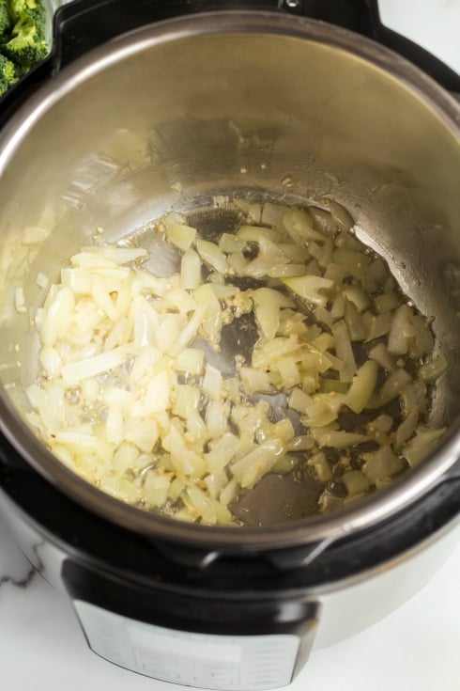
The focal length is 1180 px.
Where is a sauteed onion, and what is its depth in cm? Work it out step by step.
Pixel: (210, 417)
Endpoints: (30, 386), (441, 355)
Size in the image = sqrt((441 - 30)**2 + (386 - 355)**2) = 412 px
Physical size ~ 20.0 cm
Depth = focal length * physical size / size in the image = 1180 * 20.0 / 412 = 57.3 cm
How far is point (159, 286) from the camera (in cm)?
59.4
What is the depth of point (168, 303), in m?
0.591
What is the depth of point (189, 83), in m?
0.552
